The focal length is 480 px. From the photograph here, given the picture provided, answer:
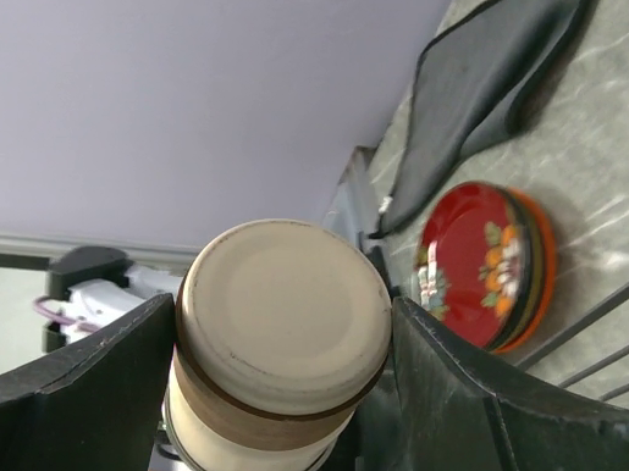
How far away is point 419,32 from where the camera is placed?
0.674 meters

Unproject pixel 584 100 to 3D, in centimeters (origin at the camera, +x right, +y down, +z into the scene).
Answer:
(21.4, -10.7, 38.7)

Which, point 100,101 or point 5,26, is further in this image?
point 100,101

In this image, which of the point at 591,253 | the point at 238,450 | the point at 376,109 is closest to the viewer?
the point at 238,450

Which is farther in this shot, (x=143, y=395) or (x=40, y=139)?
(x=40, y=139)

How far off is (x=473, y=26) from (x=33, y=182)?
2.349ft

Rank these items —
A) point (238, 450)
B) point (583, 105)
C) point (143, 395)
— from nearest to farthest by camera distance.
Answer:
point (143, 395)
point (238, 450)
point (583, 105)

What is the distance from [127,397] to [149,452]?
23 mm

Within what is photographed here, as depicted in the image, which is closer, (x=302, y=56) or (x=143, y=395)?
(x=143, y=395)

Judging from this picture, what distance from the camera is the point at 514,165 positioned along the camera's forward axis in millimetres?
455

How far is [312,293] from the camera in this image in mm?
147

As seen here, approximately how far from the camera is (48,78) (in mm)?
664

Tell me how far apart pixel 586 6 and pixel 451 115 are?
0.574 ft

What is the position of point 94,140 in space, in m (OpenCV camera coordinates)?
(-0.348, -0.150, 0.750)

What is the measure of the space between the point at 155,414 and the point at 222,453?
0.048 m

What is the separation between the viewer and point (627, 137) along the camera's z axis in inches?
13.69

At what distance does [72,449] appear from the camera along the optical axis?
0.076 m

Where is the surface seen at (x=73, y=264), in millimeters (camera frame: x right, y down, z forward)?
(-259, 31, 507)

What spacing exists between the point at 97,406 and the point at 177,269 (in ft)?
2.926

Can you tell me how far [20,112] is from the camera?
699 millimetres

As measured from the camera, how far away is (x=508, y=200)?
39.3 cm

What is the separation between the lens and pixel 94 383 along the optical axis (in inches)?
3.33

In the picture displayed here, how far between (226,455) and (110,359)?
8.1cm
